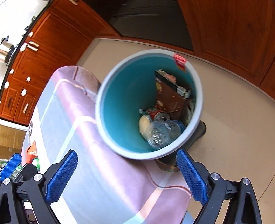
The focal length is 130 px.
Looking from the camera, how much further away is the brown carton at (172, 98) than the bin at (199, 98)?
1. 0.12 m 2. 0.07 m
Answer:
1
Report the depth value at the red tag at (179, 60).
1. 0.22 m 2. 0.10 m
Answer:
1
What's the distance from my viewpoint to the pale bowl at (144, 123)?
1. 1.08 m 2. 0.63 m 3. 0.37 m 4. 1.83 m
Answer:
3
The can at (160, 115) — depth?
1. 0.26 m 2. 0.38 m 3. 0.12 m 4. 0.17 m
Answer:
2
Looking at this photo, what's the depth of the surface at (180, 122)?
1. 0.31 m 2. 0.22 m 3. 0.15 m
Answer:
1
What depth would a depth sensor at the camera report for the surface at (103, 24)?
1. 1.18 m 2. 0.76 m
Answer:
2
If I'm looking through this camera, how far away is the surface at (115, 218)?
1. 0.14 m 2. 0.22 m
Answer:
1
